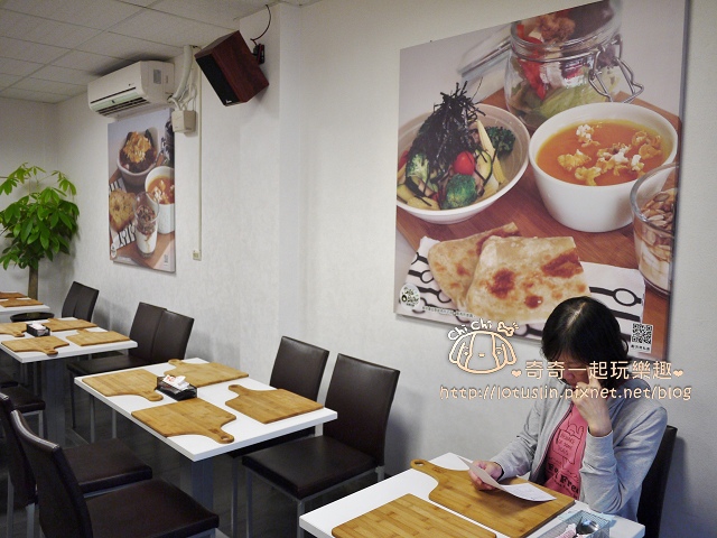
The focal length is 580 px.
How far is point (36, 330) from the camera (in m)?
3.809
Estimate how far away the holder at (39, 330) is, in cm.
383.7
